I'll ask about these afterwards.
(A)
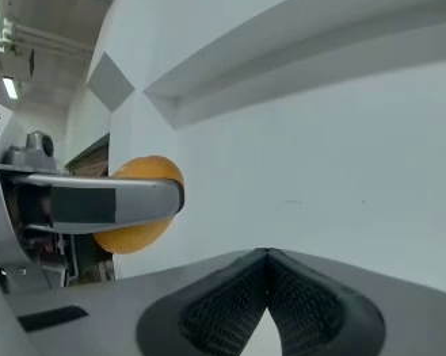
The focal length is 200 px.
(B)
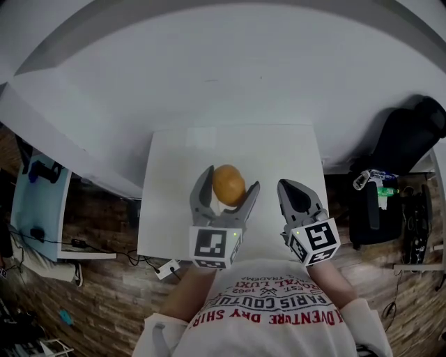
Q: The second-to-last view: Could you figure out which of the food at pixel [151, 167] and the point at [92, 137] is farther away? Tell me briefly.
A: The point at [92, 137] lies farther out.
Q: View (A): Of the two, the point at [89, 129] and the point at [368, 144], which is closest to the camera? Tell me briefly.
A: That's the point at [368, 144].
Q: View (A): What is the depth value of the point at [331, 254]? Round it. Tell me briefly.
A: I'd estimate 44 cm.
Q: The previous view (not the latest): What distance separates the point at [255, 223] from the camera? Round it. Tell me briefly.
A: Around 61 cm.
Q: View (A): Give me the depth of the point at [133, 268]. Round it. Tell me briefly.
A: 86 cm.
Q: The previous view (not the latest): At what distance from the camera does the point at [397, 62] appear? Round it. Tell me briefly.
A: 29 cm or so.
